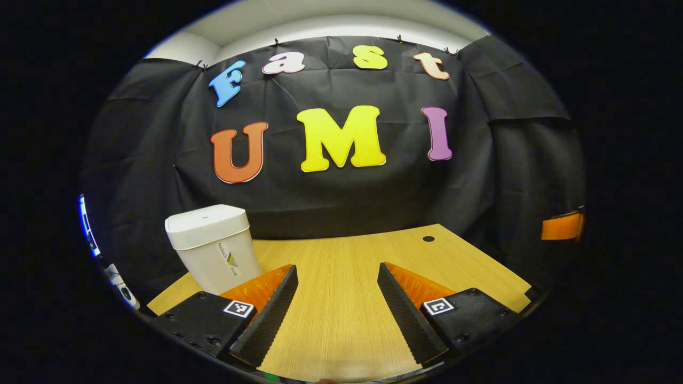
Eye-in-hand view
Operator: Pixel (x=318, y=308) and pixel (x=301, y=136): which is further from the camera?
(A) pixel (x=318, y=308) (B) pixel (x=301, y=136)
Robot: (B) pixel (x=301, y=136)
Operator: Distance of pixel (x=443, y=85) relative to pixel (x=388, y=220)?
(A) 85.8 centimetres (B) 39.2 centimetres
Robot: (A) 85.8 centimetres
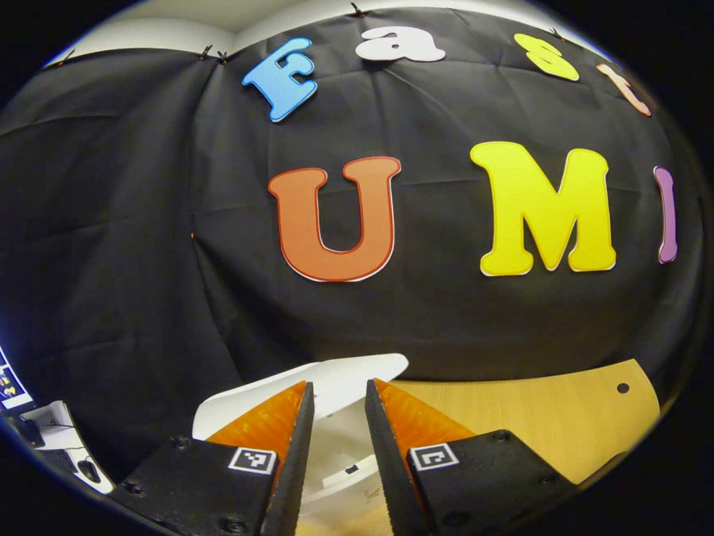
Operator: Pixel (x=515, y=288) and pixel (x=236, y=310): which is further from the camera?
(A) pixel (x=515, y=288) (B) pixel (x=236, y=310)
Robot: (B) pixel (x=236, y=310)
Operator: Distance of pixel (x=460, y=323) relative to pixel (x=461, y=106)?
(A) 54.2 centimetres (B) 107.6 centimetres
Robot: (A) 54.2 centimetres
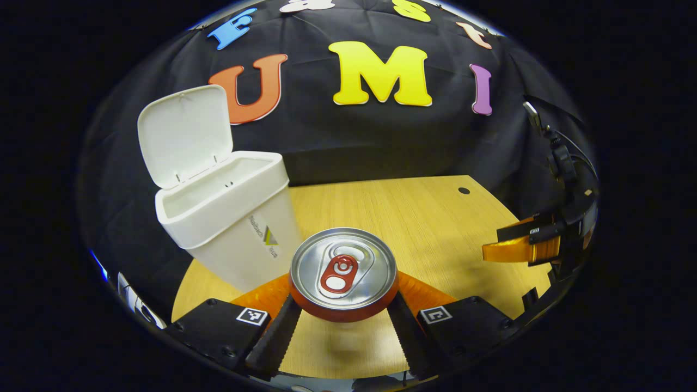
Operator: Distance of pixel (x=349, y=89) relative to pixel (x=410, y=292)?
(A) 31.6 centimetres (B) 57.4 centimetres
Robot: (B) 57.4 centimetres
